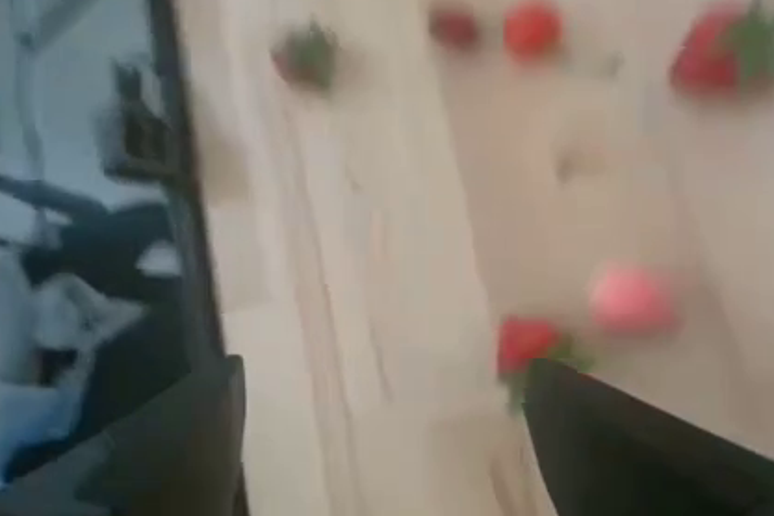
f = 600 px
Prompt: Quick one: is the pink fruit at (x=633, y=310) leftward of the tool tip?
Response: No

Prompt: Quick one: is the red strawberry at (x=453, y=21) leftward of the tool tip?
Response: No

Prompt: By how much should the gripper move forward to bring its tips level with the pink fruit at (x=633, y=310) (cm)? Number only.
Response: 11.6

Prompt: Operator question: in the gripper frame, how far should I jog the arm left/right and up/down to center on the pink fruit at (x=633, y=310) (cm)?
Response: 10.2 to the right and 3.2 down

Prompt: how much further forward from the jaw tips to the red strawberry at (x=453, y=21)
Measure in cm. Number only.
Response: 22.3

